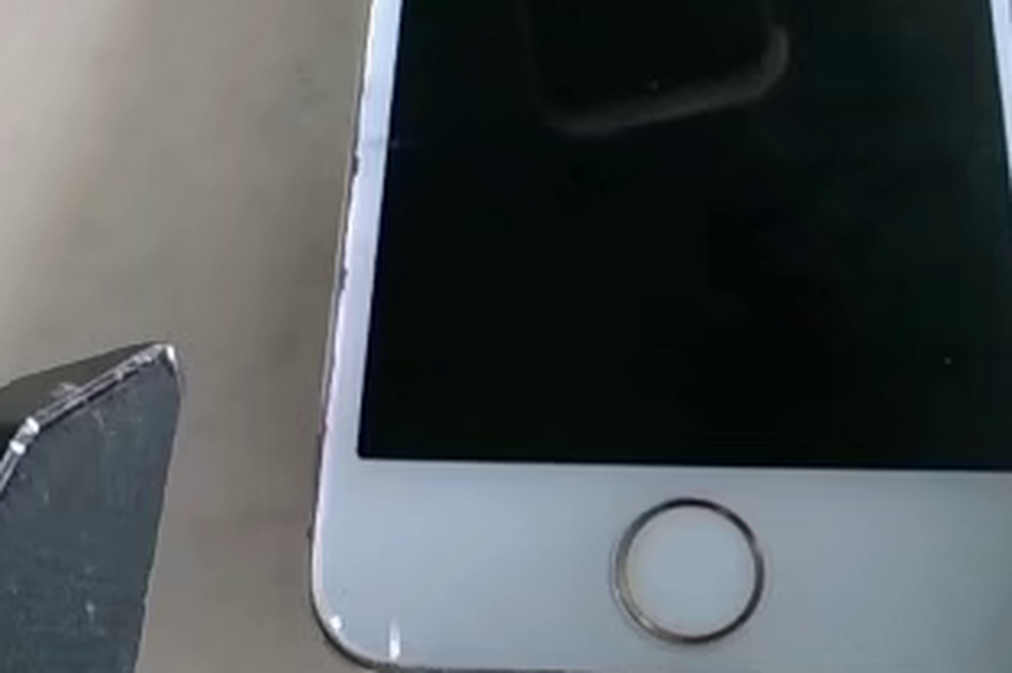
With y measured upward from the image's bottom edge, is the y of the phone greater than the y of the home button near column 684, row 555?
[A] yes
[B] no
[A]
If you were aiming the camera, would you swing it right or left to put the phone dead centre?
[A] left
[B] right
[B]
